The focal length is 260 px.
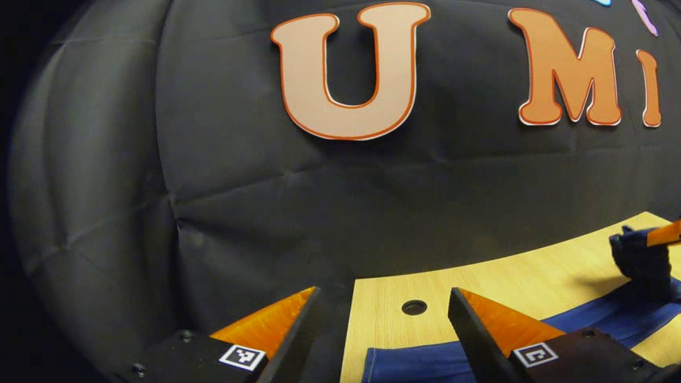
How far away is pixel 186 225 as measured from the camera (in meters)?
0.474

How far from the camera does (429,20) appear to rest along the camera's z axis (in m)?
0.363

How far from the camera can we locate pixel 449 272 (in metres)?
0.616

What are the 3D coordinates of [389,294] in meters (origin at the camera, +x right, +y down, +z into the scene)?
(0.114, 0.298, 0.582)

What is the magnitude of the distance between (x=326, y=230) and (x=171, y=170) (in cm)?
39.2

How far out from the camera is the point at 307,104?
0.491m

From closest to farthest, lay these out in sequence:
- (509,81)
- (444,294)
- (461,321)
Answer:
1. (461,321)
2. (509,81)
3. (444,294)

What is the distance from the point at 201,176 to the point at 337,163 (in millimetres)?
295

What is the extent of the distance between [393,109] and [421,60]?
0.127 m

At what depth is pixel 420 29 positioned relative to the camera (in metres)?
0.375

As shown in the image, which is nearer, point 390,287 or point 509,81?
point 509,81

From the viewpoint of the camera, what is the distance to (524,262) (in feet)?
1.798

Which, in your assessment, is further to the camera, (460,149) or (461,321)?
(460,149)

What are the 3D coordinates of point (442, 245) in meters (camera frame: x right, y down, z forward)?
(0.256, 0.161, 0.595)

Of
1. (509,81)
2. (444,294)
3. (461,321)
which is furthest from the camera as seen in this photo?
(444,294)

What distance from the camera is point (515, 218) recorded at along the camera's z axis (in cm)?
53.0

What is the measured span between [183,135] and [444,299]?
707 millimetres

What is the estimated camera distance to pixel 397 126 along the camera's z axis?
0.461m

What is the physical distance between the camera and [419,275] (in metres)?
0.642

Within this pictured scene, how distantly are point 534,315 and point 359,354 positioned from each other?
0.374 meters

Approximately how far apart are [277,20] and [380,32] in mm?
239

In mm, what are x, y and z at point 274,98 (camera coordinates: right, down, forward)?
(-149, -224, 500)
